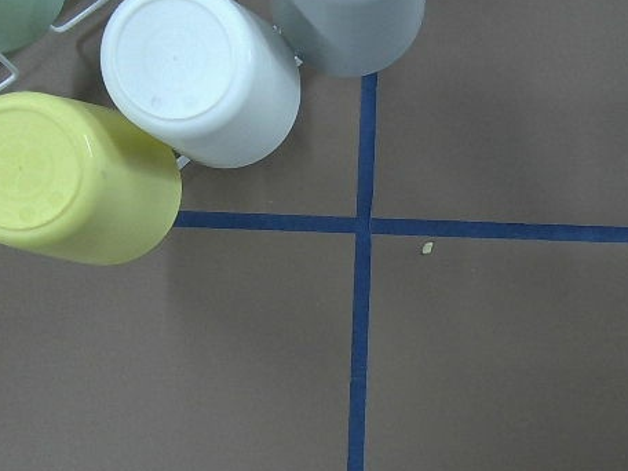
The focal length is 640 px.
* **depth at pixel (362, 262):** 0.385 meters
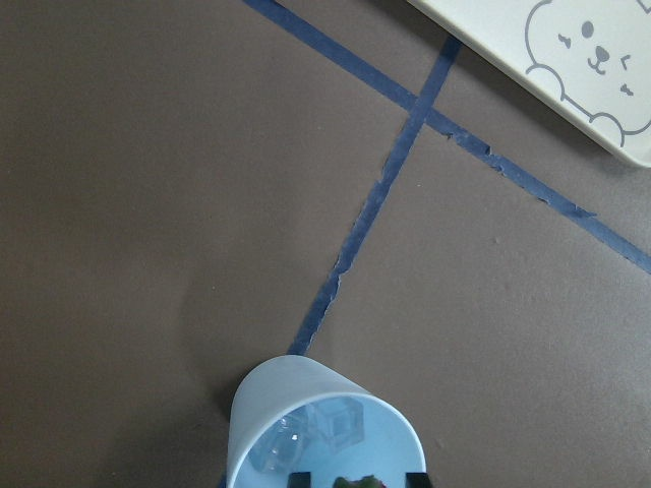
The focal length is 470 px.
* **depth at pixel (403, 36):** 0.254 meters
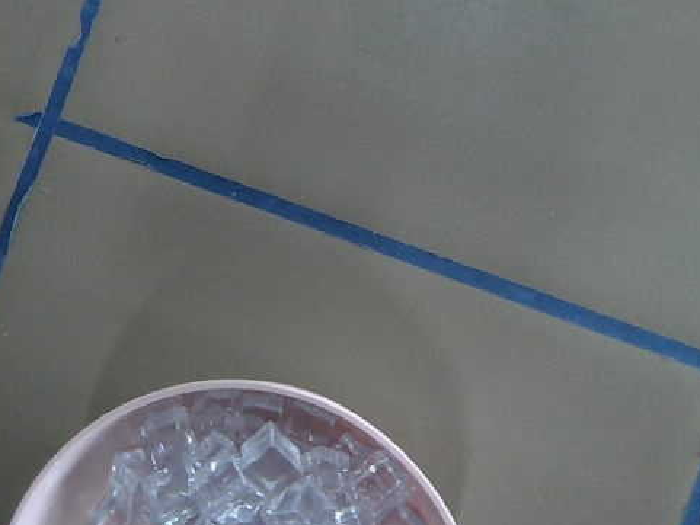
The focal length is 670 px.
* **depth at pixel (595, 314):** 0.370 meters
